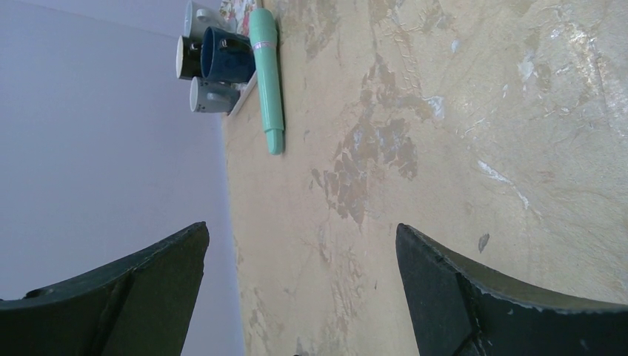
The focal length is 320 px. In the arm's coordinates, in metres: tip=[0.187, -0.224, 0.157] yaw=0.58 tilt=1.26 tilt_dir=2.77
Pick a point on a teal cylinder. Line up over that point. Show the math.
Teal cylinder: at (262, 29)
Going straight down, the gripper lands at: (487, 222)
Gap right in the image: about -0.325 m
Gap up in the image: about 0.274 m
Image right, in the arm's axes = (cos(yaw), sin(yaw)) = (cos(0.58), sin(0.58)) = (0.836, 0.548)
Image up, in the arm's axes = (-sin(yaw), cos(yaw)) = (-0.548, 0.836)
Move = gap right * image right + gap up * image up = -0.325 * (0.836, 0.548) + 0.274 * (-0.548, 0.836) = (-0.422, 0.051) m
Target = tip + move = (0.187, -0.224) + (-0.422, 0.051) = (-0.235, -0.173) m
Distance to move = sqrt((-0.422)^2 + 0.051^2) = 0.425 m
Lined up before moving (within 0.02 m)? 0.425 >= 0.02, so no
